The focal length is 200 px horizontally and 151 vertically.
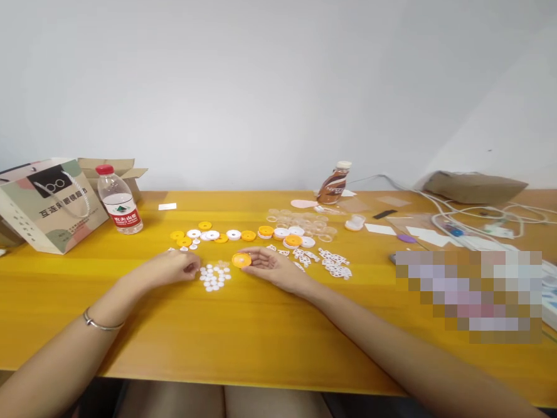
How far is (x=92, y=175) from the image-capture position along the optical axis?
358 mm

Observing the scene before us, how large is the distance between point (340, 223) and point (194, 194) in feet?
1.456

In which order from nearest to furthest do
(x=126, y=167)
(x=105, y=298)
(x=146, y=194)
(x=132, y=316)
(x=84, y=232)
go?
1. (x=105, y=298)
2. (x=132, y=316)
3. (x=84, y=232)
4. (x=126, y=167)
5. (x=146, y=194)

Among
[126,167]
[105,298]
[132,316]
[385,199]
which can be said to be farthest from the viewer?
[385,199]

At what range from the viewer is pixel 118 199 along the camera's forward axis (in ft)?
1.133

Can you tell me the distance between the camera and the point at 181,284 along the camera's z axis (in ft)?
1.075

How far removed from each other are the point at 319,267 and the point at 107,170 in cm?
48.5

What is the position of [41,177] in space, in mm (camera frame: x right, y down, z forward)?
(-416, -76, 232)

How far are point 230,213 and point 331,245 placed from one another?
262 mm

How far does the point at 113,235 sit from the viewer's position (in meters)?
0.387

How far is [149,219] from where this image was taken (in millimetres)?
468

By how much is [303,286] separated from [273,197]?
442 millimetres

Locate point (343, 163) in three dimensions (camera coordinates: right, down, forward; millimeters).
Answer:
(156, -162, 614)

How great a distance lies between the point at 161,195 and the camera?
0.594 m

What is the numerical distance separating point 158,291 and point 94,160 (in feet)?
1.832

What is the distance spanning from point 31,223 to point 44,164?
0.177 metres

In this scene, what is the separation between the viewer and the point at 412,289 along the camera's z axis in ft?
1.474

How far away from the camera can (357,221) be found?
57.0cm

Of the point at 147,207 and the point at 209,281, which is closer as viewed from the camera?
the point at 209,281

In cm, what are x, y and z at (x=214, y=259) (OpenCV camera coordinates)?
(-13.0, 14.0, 39.4)

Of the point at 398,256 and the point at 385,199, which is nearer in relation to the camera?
the point at 398,256

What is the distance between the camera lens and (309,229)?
1.743 feet
